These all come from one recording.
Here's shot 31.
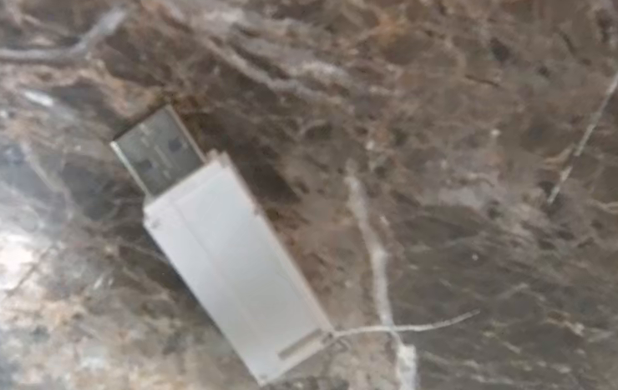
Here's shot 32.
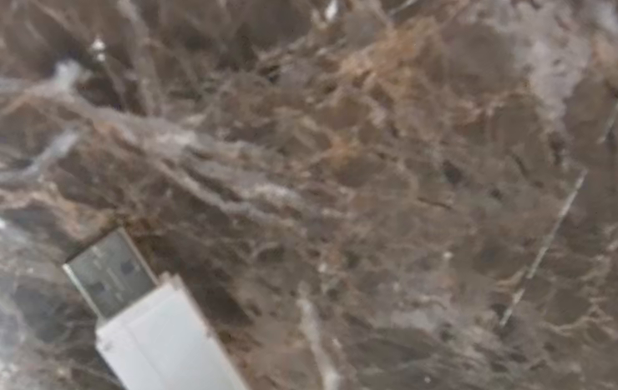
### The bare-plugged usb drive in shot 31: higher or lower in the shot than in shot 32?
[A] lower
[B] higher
B

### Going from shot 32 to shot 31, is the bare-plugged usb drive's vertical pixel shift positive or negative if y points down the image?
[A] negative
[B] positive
A

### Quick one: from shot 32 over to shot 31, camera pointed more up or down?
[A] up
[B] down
B

